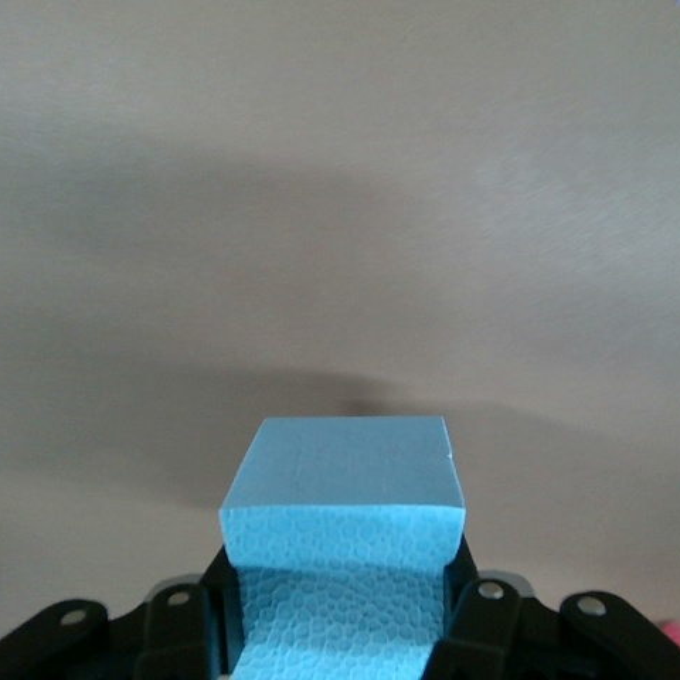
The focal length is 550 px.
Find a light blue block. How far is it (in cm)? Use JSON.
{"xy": [344, 513], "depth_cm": 12.5}
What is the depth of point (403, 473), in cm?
13.9
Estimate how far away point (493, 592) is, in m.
0.113
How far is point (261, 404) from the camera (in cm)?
22.2
